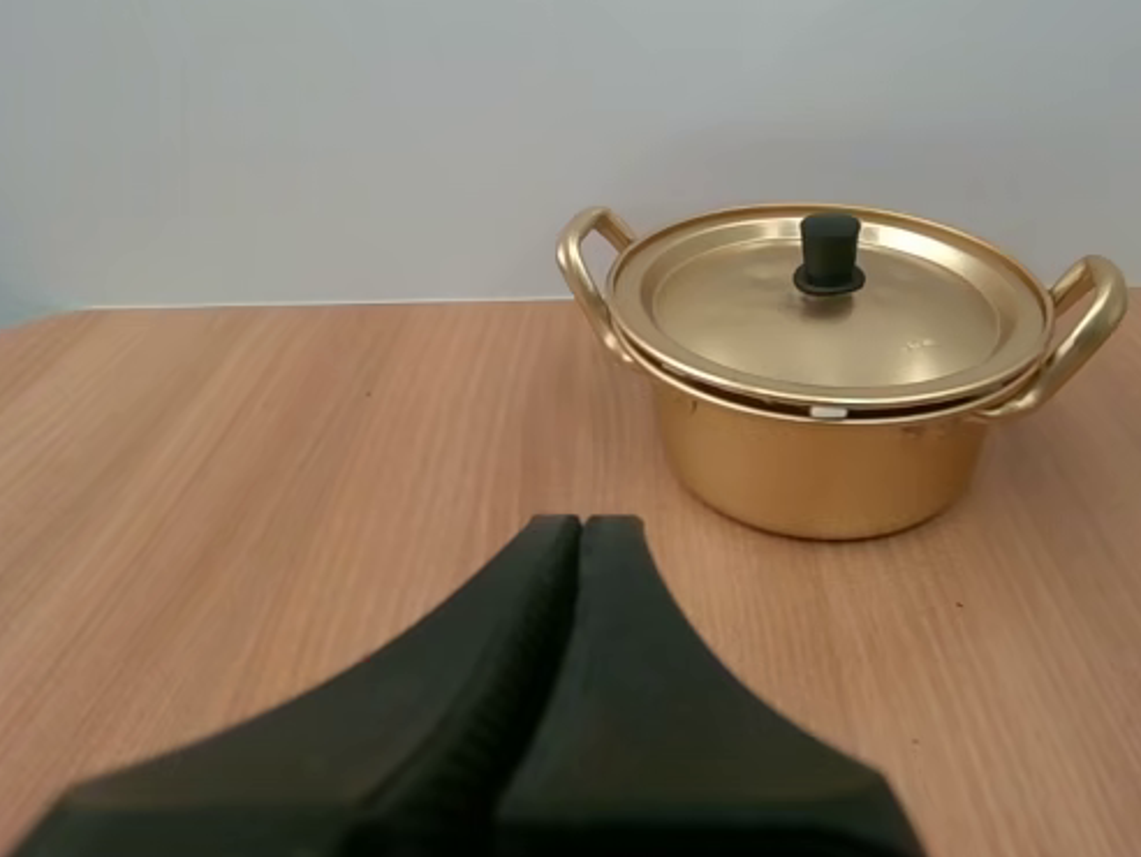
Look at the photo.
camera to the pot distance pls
0.309 m

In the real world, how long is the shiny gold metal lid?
0.162 m

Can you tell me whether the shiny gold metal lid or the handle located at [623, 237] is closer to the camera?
The shiny gold metal lid

